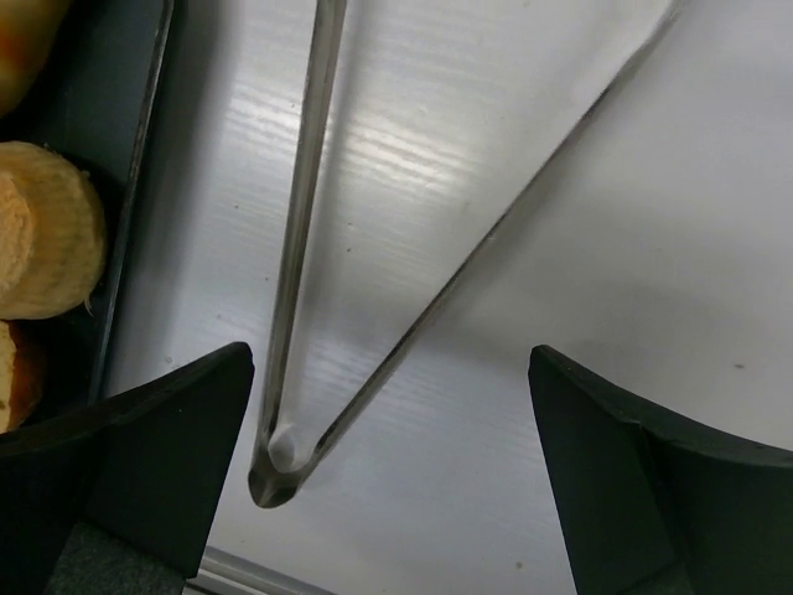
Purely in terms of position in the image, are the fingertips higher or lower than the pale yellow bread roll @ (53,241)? lower
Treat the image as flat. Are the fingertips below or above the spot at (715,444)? above
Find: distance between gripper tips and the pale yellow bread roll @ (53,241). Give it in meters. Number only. 0.130
